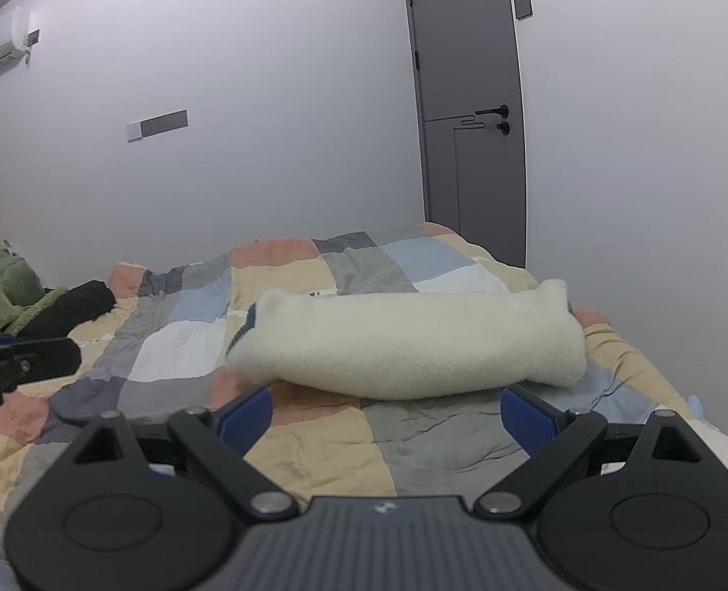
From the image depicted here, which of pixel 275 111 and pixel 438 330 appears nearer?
pixel 438 330

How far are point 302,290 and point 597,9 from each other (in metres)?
1.10

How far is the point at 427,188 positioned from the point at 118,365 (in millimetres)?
1912

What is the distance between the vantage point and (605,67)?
0.79 m

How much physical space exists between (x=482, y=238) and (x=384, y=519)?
176.0cm

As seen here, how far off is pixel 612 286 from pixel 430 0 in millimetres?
1669

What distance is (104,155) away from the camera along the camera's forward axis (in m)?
1.72

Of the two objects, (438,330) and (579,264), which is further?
(579,264)

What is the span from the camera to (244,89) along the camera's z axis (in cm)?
181.0

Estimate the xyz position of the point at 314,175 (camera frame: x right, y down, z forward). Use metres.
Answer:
(-0.272, -0.651, 2.065)

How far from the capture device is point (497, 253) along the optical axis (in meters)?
1.60

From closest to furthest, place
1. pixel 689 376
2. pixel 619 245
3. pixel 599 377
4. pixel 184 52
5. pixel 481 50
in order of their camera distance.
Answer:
pixel 599 377, pixel 689 376, pixel 619 245, pixel 481 50, pixel 184 52

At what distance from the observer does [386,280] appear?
2.715 feet

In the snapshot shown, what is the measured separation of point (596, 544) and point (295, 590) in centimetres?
4.2

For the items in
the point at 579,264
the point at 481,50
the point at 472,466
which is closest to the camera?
the point at 472,466

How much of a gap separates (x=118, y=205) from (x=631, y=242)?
2329mm

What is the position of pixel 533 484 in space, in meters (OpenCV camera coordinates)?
(0.029, 0.033, 0.059)

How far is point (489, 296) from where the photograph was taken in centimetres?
52.4

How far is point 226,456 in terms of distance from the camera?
0.230 ft

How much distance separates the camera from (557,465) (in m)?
0.06

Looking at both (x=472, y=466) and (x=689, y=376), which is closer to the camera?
(x=472, y=466)

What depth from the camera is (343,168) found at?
2087 millimetres

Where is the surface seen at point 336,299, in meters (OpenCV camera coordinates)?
(-0.040, 0.006, 0.575)
